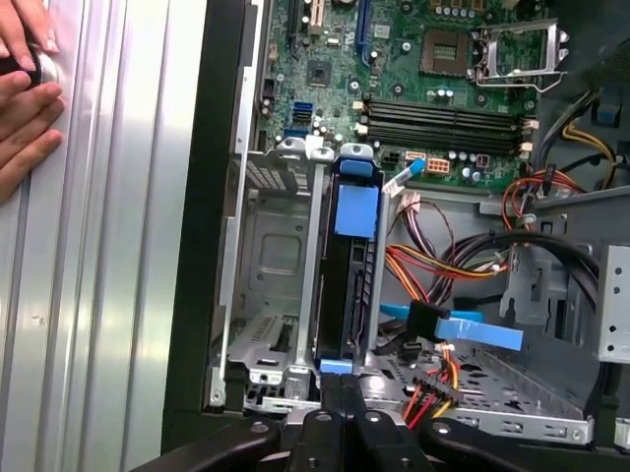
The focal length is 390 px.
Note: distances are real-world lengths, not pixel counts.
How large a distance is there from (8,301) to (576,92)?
55.3 cm

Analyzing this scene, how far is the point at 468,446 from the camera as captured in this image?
0.328 feet

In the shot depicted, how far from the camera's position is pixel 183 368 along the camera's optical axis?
189 millimetres

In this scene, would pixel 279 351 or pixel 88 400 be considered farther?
pixel 88 400

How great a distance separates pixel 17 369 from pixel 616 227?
50.0cm

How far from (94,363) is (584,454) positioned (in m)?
0.38

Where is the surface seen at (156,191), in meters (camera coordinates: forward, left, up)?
(0.365, 0.150, 0.047)

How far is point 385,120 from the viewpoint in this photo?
34.2 centimetres

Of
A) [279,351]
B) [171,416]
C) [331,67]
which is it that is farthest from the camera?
[331,67]

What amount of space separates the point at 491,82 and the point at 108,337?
0.42 m

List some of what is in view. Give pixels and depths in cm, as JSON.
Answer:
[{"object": "drive cage", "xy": [271, 256], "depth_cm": 36.1}]

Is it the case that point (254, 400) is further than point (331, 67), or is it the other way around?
point (331, 67)

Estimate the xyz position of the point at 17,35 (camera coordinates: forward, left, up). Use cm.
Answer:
(32.1, 24.8, 17.1)

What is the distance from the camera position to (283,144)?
20.4 cm

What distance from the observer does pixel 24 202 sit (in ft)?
1.20

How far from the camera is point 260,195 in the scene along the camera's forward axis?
0.36m

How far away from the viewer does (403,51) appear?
347 millimetres

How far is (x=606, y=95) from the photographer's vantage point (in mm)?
343
